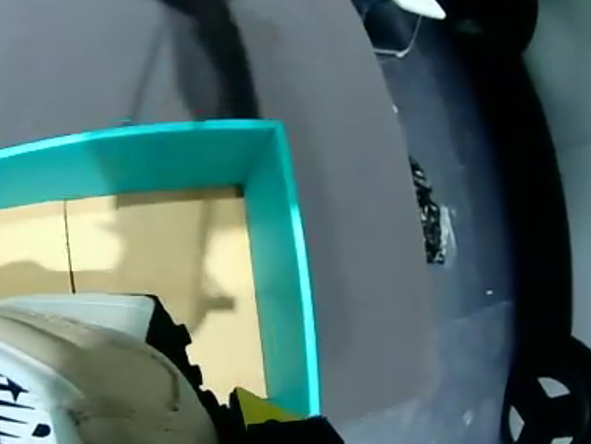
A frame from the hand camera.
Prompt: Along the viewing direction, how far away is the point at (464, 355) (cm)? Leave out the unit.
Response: 159.2

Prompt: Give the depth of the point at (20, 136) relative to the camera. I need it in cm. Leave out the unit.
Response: 30.2

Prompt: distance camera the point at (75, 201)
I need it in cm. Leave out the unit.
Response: 31.7

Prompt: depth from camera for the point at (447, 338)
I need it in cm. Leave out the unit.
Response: 154.3

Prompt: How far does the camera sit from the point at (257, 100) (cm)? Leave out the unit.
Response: 43.1

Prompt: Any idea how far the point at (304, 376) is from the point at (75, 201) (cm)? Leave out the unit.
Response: 31.1

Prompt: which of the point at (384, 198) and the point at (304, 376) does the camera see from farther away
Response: point at (384, 198)

